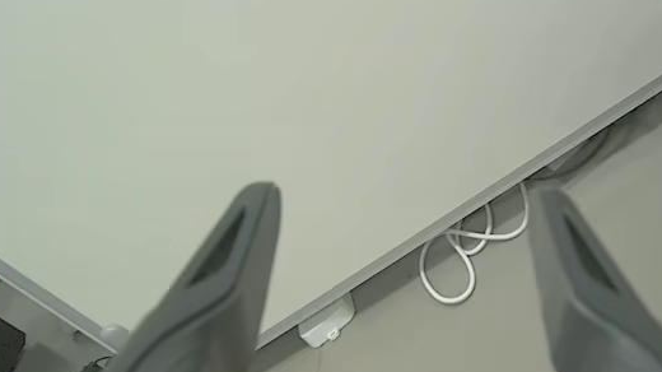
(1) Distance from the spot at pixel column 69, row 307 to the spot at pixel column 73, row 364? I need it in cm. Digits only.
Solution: 99.0
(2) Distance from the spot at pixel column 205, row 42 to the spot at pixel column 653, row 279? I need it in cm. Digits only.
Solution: 56.4
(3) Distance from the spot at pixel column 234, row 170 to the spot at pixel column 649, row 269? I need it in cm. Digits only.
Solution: 51.5
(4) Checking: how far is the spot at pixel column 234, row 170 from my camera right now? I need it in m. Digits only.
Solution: 0.818
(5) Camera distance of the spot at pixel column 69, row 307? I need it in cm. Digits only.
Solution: 96.7
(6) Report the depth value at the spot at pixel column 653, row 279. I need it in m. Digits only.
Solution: 0.638
